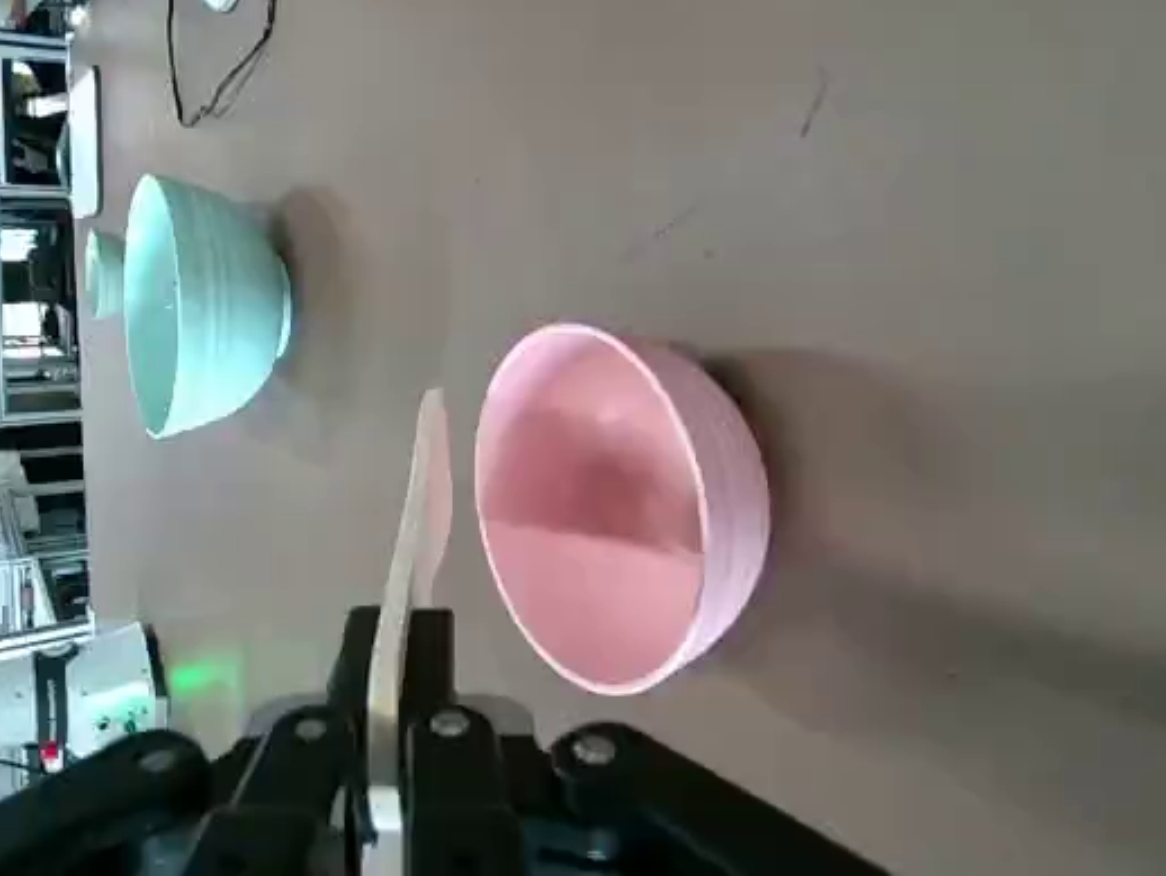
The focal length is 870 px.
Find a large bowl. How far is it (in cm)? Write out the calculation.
Pixel: (205, 280)
Endpoints: (208, 192), (208, 422)
Apparent size = 422 - 192 = 230 px
Physical size: about 16.5 cm
Depth = focal length * physical size / apparent size = 870 * 16.5 / 230 = 62.4 cm
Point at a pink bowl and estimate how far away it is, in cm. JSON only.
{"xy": [620, 465], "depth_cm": 32.8}
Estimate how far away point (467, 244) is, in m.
0.446
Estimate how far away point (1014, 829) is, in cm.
22.3
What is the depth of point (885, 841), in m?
0.255
